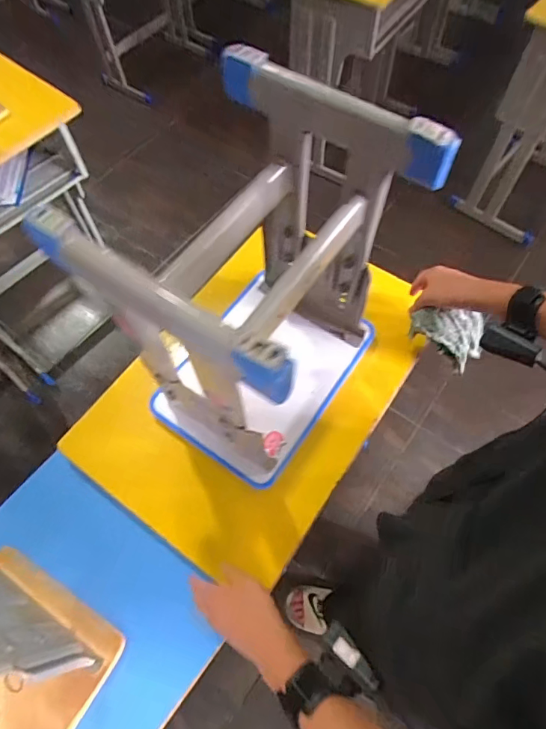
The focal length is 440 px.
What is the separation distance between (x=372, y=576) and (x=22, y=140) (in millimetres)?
1405

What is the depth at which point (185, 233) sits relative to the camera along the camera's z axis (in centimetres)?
174.6

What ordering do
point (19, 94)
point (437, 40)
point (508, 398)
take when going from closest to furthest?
point (19, 94)
point (508, 398)
point (437, 40)

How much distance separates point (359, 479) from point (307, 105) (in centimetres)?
111.4

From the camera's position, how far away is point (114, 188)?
1.72 metres

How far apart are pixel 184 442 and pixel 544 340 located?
0.50 m

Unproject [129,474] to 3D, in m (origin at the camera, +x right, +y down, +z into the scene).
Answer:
(-0.215, 0.166, 0.661)

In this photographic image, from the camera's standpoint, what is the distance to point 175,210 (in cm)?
178.8

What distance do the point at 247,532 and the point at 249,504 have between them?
3.9cm

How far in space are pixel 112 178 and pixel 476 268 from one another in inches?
58.31

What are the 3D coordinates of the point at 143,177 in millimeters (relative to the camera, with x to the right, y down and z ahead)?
(-499, -718, 1693)

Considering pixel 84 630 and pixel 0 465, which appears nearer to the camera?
pixel 84 630

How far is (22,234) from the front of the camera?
142.2 centimetres

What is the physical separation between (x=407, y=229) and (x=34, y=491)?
1500 millimetres

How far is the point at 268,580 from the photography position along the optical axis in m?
0.60

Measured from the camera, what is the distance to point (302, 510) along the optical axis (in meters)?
0.64

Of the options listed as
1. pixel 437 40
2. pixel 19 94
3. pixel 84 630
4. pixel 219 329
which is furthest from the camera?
pixel 437 40

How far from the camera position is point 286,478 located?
65.0 centimetres

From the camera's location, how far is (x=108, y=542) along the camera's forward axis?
663 millimetres

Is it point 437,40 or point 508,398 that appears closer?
point 508,398

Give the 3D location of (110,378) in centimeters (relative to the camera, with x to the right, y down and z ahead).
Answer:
(-55.4, 4.7, 150.0)

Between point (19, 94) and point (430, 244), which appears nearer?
point (19, 94)

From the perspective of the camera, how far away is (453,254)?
1753mm
